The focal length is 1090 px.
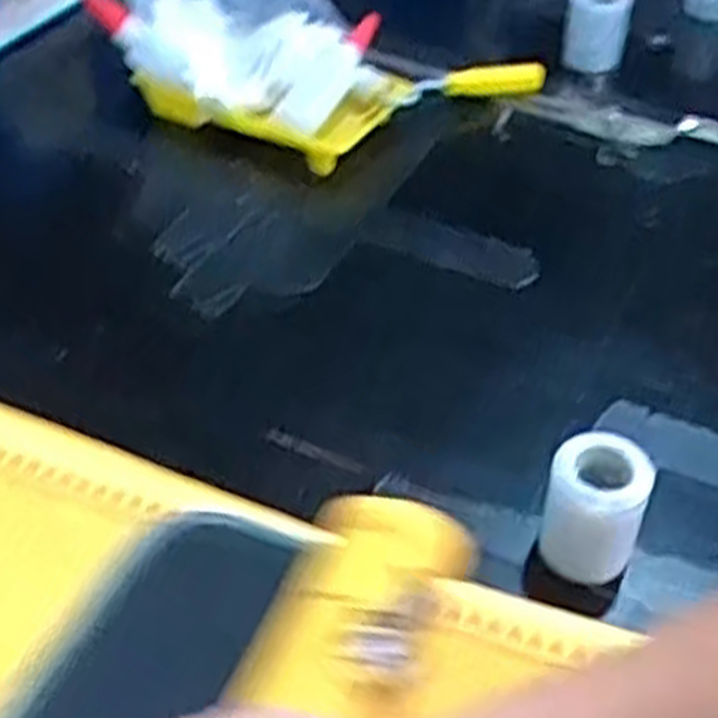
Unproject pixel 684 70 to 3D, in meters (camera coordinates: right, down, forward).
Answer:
(0.314, -0.279, 1.033)

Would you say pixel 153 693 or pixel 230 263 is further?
pixel 230 263

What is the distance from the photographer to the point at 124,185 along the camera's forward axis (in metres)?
0.838

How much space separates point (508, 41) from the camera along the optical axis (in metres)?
1.130

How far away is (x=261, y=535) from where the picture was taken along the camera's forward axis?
0.522m

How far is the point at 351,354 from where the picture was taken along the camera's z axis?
0.687 metres

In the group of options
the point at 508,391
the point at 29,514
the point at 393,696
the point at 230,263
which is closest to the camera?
the point at 393,696

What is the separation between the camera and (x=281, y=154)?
0.834 meters

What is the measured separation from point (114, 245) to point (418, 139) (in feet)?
0.868

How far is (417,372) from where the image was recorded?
27.10 inches

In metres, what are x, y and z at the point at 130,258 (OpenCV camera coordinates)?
(-0.156, -0.068, 0.757)

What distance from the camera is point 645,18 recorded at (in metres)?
0.950

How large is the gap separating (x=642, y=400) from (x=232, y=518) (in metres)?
0.279

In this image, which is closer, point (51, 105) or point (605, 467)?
point (605, 467)

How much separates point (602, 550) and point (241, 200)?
1.294 feet

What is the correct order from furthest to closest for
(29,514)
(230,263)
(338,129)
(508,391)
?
1. (338,129)
2. (230,263)
3. (508,391)
4. (29,514)

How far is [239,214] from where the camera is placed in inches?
31.93

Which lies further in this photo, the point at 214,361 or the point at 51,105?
the point at 51,105

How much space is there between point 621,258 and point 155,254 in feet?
1.135

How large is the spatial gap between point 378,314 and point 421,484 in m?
0.142

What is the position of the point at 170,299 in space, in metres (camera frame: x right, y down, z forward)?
(-0.125, -0.040, 0.735)

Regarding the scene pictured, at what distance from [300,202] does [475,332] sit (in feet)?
0.643

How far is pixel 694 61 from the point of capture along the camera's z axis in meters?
1.029
